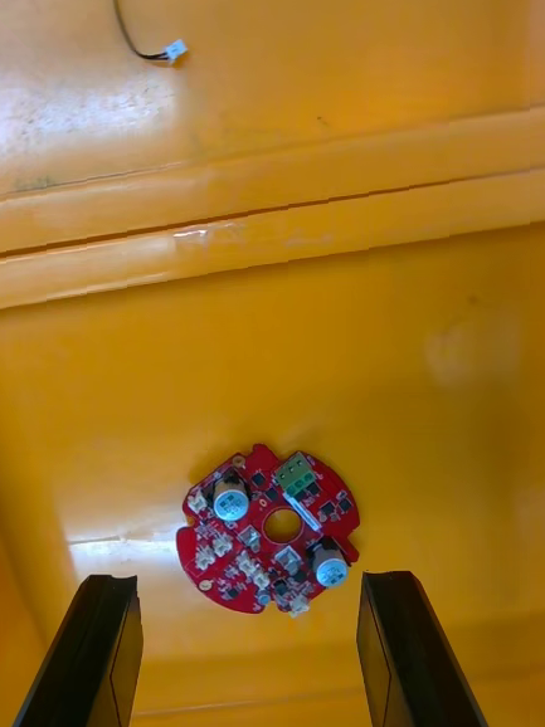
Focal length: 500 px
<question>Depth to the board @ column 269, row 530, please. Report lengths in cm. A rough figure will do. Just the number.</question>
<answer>25</answer>
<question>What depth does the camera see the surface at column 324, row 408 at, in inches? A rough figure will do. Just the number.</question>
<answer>9</answer>
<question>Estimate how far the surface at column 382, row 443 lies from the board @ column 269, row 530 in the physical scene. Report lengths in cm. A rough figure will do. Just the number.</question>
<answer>7</answer>
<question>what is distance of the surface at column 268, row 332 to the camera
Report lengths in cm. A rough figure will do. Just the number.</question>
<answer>22</answer>
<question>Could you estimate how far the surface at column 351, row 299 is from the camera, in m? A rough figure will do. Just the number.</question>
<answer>0.22</answer>
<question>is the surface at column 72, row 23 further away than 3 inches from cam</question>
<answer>Yep</answer>
